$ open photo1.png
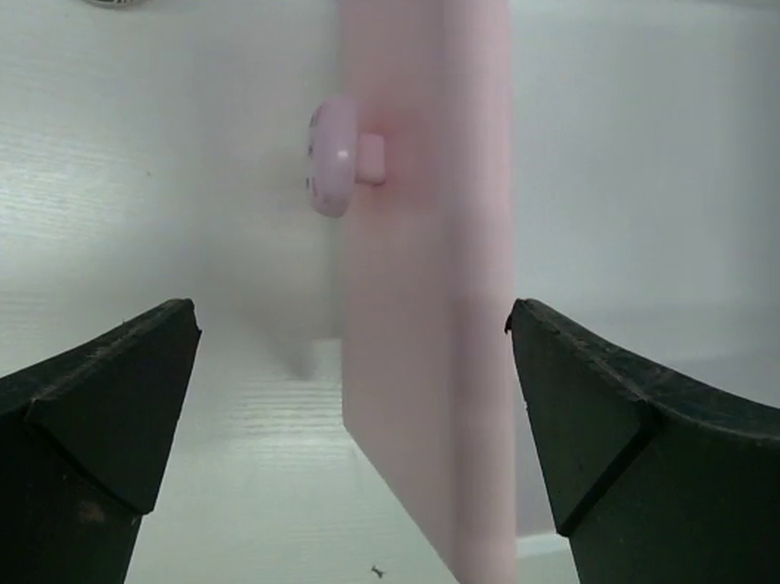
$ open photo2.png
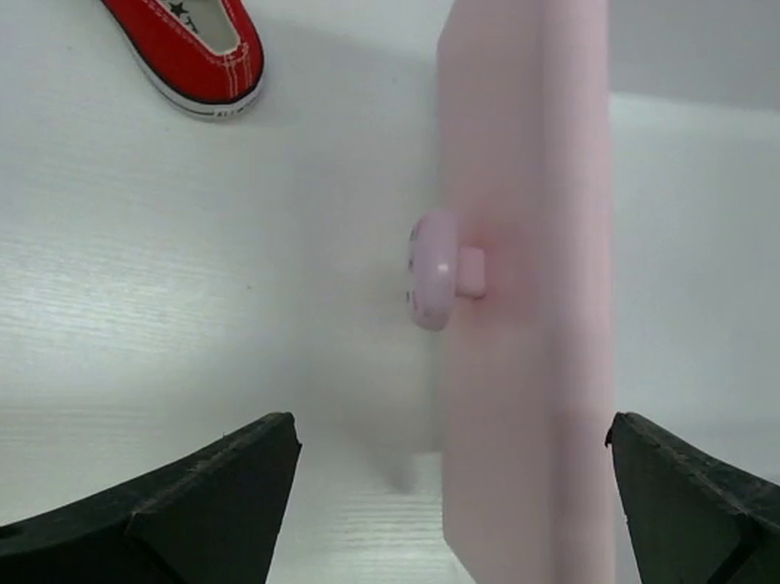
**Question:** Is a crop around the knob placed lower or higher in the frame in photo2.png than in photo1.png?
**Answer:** lower

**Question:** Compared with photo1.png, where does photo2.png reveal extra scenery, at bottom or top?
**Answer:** top

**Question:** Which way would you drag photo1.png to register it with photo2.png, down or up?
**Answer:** down

